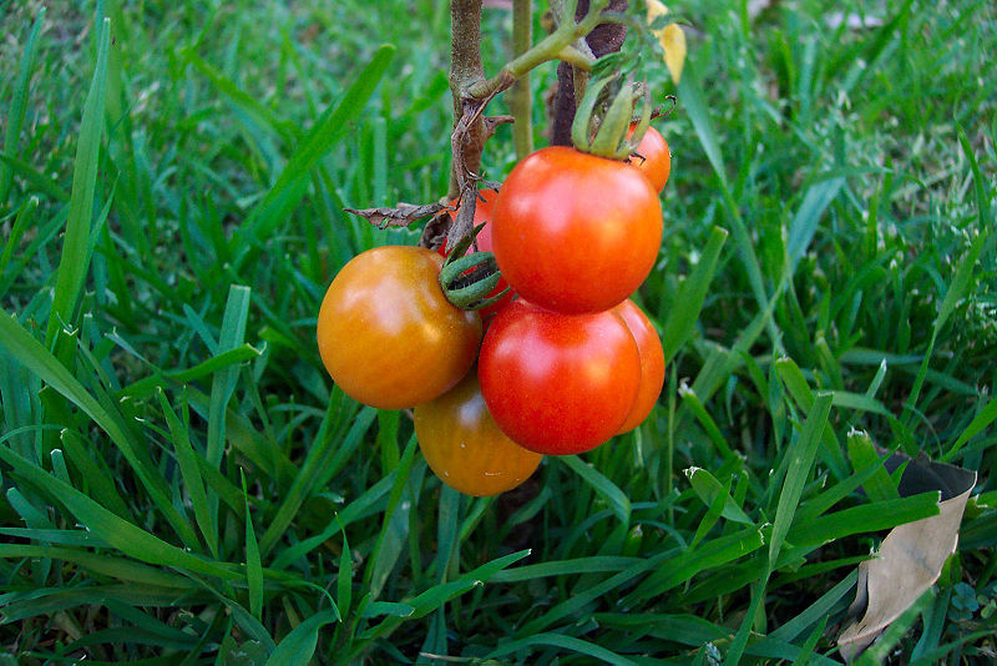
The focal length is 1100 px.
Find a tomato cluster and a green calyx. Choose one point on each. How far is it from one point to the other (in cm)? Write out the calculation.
Tomato cluster: at (530, 337), depth ≈ 25.8 cm
Green calyx: at (470, 276), depth ≈ 27.2 cm
Offset in the image plane ≈ 2.1 cm
Depth offset = 27.2 - 25.8 = 1.4 cm
Total distance = √(offset in the image plane² + depth offset²) = √(2.1² + 1.4²) = 2.5 cm
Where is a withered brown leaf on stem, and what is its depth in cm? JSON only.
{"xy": [398, 213], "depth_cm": 27.8}
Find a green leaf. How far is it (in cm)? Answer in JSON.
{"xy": [309, 159], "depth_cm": 37.2}
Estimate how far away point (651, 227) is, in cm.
24.0
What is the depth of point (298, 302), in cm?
42.3
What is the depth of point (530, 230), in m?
0.24
